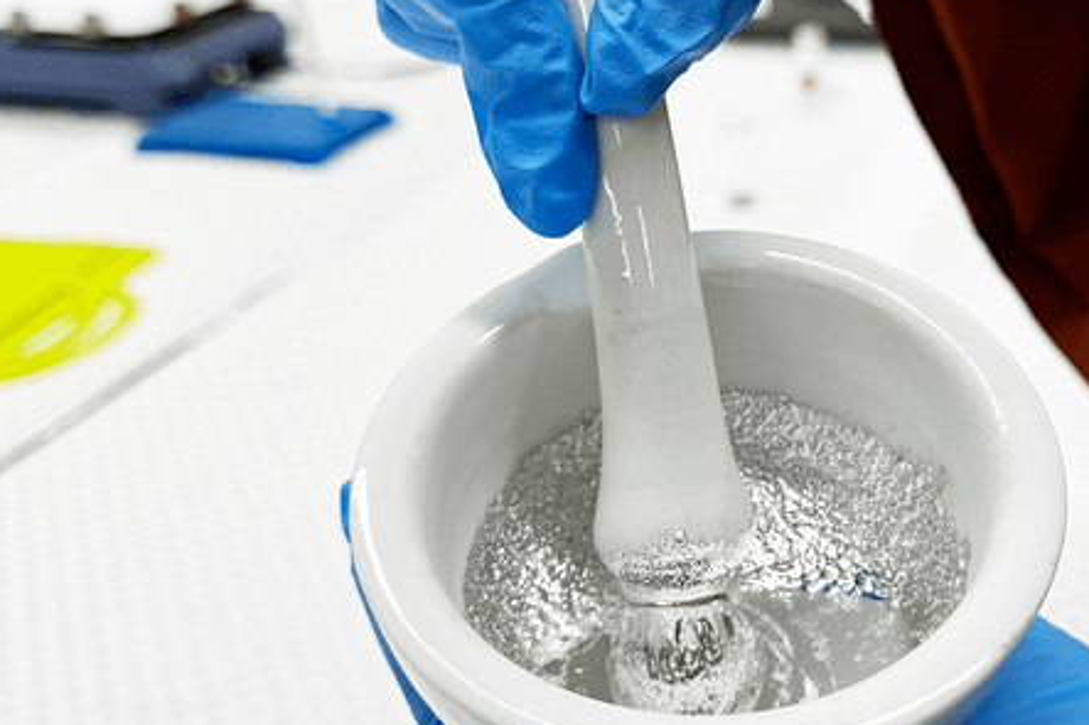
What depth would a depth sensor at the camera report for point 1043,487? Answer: I'd estimate 30.6 centimeters.
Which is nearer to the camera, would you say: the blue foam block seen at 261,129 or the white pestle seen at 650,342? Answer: It looks like the white pestle is nearer.
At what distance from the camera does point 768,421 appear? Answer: The camera is 37.4 centimeters from point 768,421.
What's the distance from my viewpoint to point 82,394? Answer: Approximately 56.2 centimeters.
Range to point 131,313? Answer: Somewhere near 61.7 centimeters.
